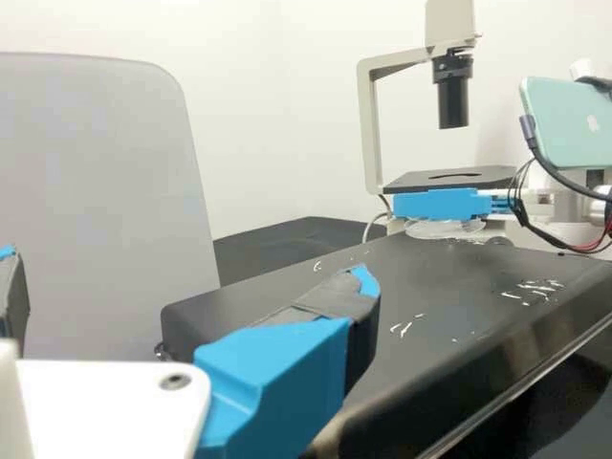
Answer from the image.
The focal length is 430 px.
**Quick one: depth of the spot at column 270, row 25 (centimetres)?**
133.3 centimetres

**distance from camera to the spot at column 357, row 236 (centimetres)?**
102.7 centimetres

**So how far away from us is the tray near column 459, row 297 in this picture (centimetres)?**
35.6 centimetres

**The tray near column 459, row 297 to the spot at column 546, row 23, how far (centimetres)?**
72.4 centimetres

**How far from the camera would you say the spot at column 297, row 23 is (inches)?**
51.0 inches

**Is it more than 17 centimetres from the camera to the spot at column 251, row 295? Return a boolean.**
true

